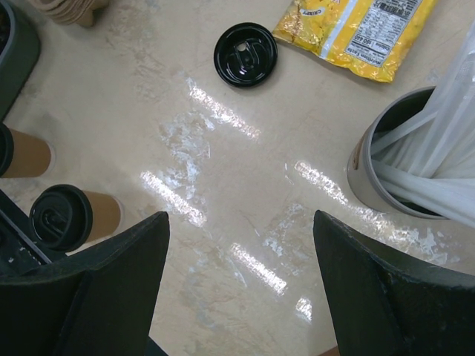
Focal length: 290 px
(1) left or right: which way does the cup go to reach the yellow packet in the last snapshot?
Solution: right
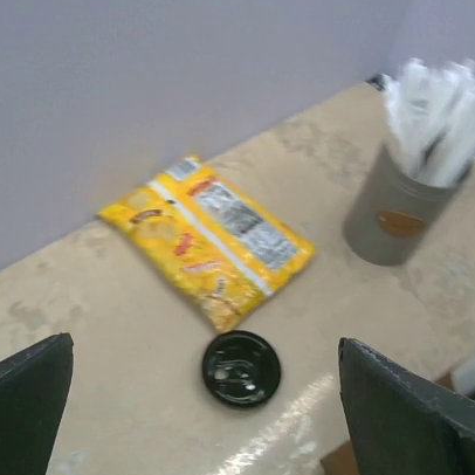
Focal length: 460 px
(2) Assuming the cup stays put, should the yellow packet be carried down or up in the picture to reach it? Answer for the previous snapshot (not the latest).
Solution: down
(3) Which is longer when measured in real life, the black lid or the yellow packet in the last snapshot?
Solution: yellow packet
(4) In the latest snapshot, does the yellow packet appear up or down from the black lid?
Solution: up
